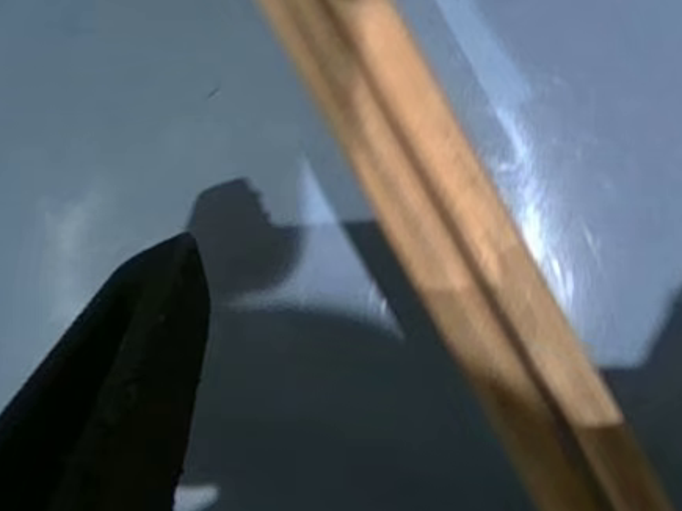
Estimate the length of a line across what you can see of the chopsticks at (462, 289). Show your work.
Physical size ~ 1.6 cm
Opposite edges: (425, 310), (530, 253)
Apparent size = sqrt((530 - 425)**2 + (310 - 253)**2) = 119 px
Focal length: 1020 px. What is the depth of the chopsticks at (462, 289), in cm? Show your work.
Distance = focal length * physical size / apparent size = 1020 * 1.6 / 119 = 13.7 cm
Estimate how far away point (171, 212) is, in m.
0.162
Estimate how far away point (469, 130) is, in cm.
16.6
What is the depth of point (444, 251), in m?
0.140
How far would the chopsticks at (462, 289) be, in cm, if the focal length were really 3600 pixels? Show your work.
Distance = focal length * physical size / apparent size = 3600 * 1.6 / 119 = 48.4 cm
